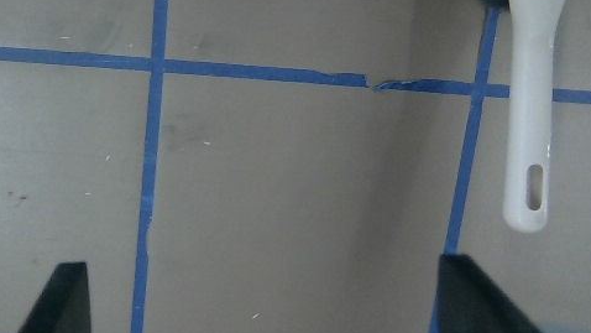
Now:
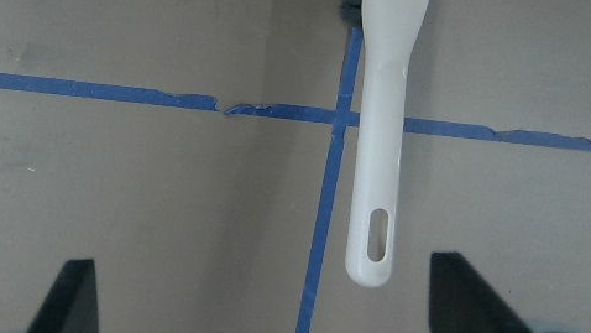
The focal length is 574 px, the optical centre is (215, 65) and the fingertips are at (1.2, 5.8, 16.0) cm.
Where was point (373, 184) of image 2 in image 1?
[529, 143]
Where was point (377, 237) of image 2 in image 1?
[532, 190]
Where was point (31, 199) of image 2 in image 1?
[206, 169]
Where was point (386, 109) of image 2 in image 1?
[536, 77]
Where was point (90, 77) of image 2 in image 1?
[257, 61]
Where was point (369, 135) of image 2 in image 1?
[521, 100]
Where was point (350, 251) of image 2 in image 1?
[508, 202]
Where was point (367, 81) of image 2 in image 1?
[517, 54]
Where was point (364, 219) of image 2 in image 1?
[521, 174]
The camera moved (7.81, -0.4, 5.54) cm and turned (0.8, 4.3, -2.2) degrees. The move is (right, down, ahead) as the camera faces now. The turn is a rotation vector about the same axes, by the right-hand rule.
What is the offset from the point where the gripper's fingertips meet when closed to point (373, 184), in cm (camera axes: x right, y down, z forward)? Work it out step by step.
In image 1: (529, 143)
Lens distortion: small
Without the rotation = (529, 143) rotated by (-0.8, -4.3, 2.2) degrees = (473, 159)
Shift in x = 473 - 373 = 100 px
Pixels from centre = 473 - 215 = 258 px
Depth = (focal length × move right - pixels from centre × move ahead) / shift = (574 × 7.81 - 258 × 5.54) / 100 = (4482.94 - 1429.32) / 100 = 3053.62 / 100 = 30.5 cm
Right of the camera = (x - centre x) × depth / focal length = (373 - 215) × 30.5 / 574 = 8.4 cm
Down from the camera = (y - centre y) × depth / focal length = (184 - 65) × 30.5 / 574 = 6.3 cm
From the fingertips = (right, down, depth) - fingertips = (8.4, 6.3, 30.5) - (1.2, 5.8, 16.0) = (7.2, 0.5, 14.5) cm
Between the fingers? no
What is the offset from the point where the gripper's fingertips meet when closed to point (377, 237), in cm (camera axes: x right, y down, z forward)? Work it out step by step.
In image 1: (532, 190)
Lens distortion: small
Without the rotation = (532, 190) rotated by (-0.8, -4.3, 2.2) degrees = (474, 205)
Shift in x = 474 - 377 = 97 px
Pixels from centre = 474 - 215 = 259 px
Depth = (focal length × move right - pixels from centre × move ahead) / shift = (574 × 7.81 - 259 × 5.54) / 97 = (4482.94 - 1434.86) / 97 = 3048.08 / 97 = 31.4 cm
Right of the camera = (x - centre x) × depth / focal length = (377 - 215) × 31.4 / 574 = 8.9 cm
Down from the camera = (y - centre y) × depth / focal length = (237 - 65) × 31.4 / 574 = 9.4 cm
From the fingertips = (right, down, depth) - fingertips = (8.9, 9.4, 31.4) - (1.2, 5.8, 16.0) = (7.7, 3.6, 15.4) cm
Between the fingers? no
